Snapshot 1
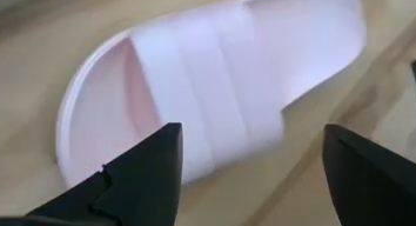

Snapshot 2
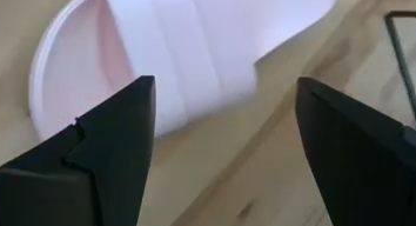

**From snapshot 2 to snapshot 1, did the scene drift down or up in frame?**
down

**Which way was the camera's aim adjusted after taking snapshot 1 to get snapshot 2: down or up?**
down

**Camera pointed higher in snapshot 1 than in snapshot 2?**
yes

